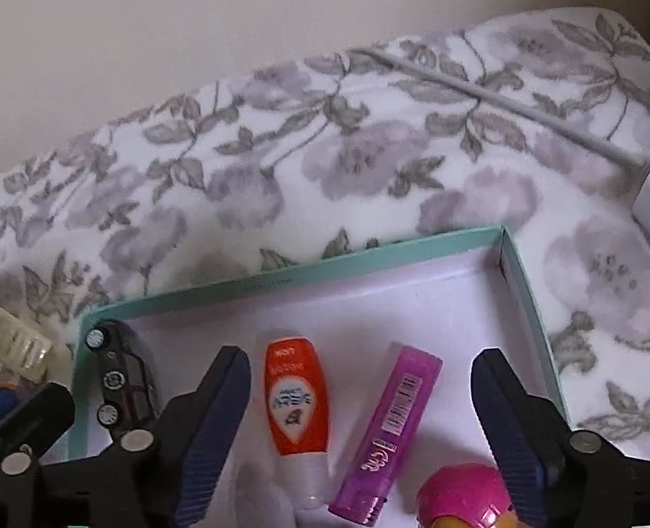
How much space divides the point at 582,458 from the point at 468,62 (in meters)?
0.30

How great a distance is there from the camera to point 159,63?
348mm

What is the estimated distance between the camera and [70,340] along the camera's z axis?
26.0 centimetres

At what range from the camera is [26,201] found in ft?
1.19

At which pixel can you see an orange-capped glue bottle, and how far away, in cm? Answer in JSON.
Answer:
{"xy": [295, 411], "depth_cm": 17.9}

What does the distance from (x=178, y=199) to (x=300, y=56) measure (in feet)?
0.55

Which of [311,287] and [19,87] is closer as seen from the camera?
[311,287]

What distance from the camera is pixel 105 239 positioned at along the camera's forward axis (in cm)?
29.5

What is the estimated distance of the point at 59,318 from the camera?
0.27 metres

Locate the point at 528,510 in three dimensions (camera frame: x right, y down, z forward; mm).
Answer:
(38, 48, 69)

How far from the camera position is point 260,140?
30.0 centimetres

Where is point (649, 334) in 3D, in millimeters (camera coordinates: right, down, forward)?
(154, 37, 168)

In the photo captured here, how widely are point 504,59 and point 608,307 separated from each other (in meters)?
0.20

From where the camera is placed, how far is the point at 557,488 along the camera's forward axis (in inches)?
2.54

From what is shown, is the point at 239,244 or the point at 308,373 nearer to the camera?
the point at 308,373

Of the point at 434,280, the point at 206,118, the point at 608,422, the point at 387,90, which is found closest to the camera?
the point at 608,422

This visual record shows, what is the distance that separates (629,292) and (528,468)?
6.23 inches

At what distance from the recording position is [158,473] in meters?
0.07

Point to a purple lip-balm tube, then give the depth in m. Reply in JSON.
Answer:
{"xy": [396, 432], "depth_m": 0.172}
